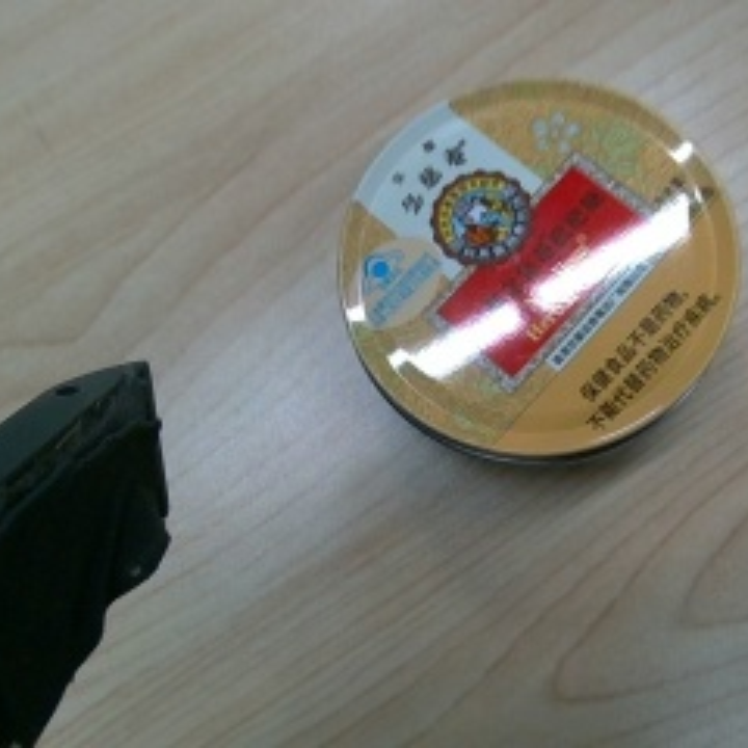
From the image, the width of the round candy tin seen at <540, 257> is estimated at 0.07 meters.
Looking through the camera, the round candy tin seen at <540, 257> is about 0.12 meters away.
